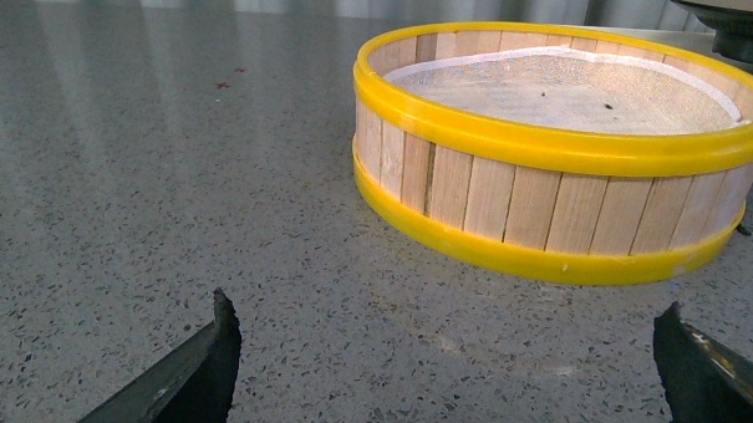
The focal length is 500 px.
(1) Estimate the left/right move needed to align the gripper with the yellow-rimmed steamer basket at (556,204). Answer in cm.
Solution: Right: 5.5 cm
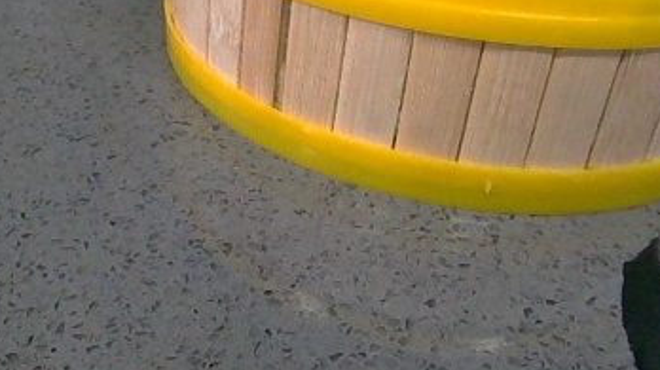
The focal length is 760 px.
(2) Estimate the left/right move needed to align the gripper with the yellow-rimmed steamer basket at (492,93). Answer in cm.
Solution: Right: 5.9 cm
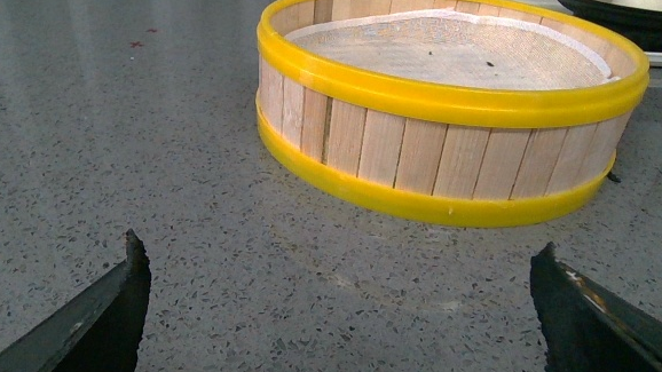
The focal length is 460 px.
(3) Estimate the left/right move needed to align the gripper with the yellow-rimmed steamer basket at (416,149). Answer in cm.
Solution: Right: 4.5 cm
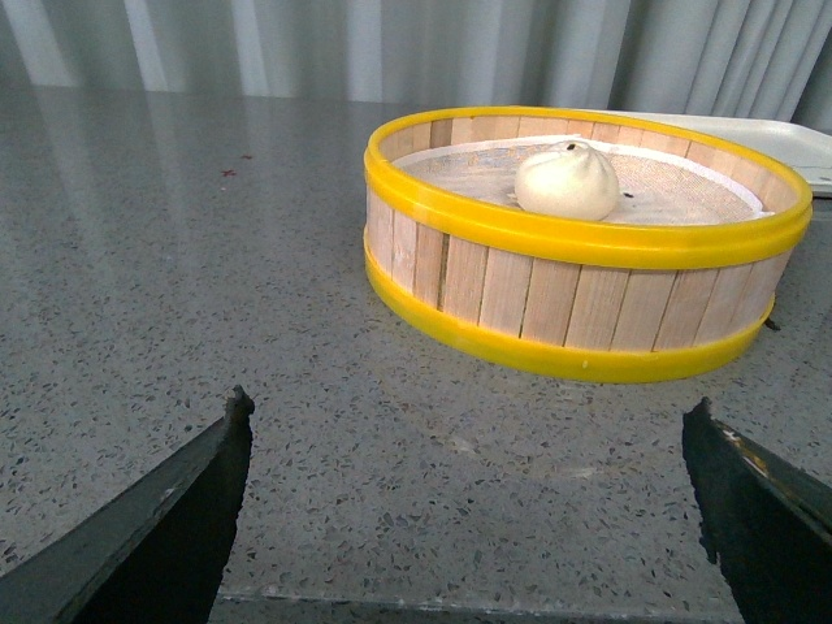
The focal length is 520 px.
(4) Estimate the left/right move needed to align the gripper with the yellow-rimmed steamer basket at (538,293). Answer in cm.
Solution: Right: 3.9 cm
